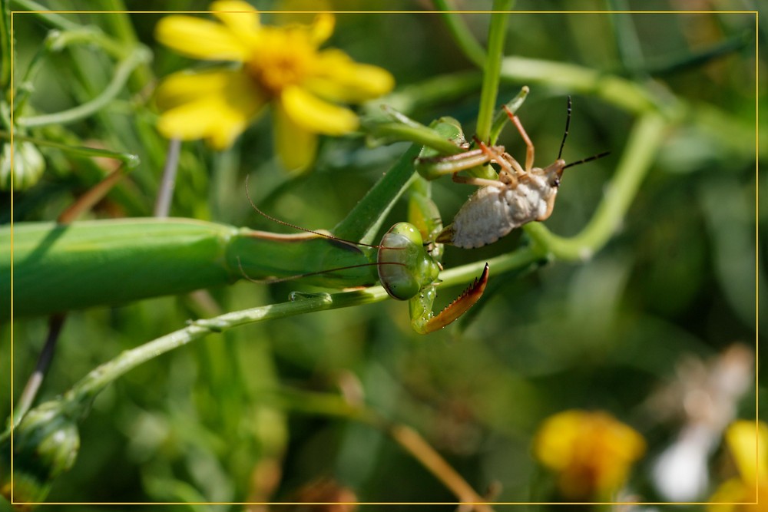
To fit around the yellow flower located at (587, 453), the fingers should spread 16 mm.
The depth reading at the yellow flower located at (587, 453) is 173 mm.
